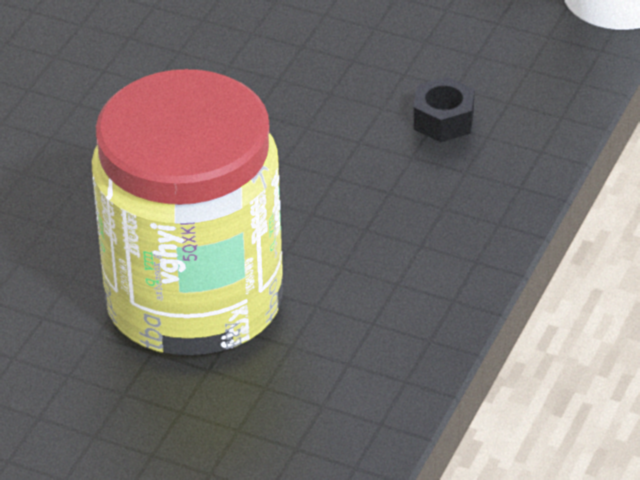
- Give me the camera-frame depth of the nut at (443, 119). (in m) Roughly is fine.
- 1.22m or so.
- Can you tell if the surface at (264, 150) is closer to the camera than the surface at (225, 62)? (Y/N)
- Y
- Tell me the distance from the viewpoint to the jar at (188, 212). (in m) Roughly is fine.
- 1.08m from the camera.
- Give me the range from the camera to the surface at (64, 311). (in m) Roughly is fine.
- I'd say 1.16m.
